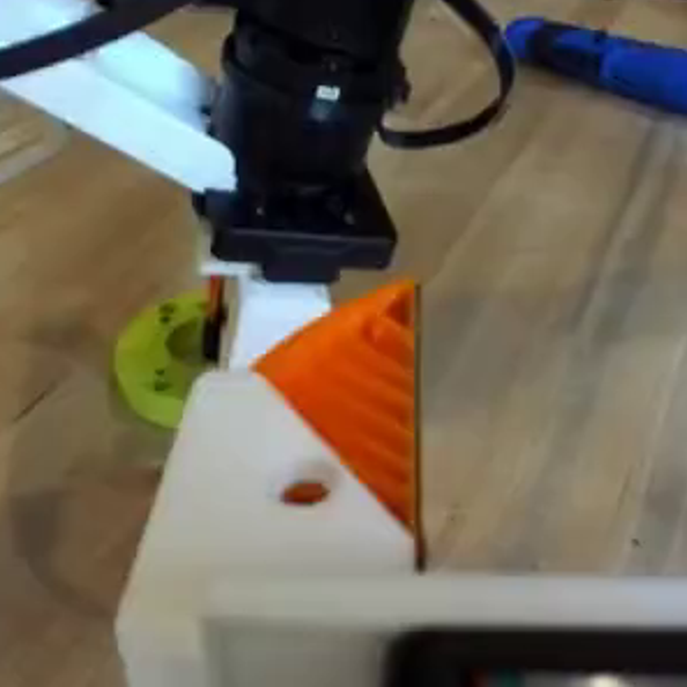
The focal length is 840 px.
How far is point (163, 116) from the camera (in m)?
0.27
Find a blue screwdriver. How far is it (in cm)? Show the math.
Position in the image: (678, 82)
Opposite edges: (622, 94), (635, 40)
Apparent size = sqrt((635 - 622)^2 + (94 - 40)^2) = 56 px
Real size ≈ 4.3 cm
Depth = focal length * real size / apparent size = 840 * 4.3 / 56 = 64.5 cm
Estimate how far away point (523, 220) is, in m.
0.54
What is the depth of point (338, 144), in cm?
28.5
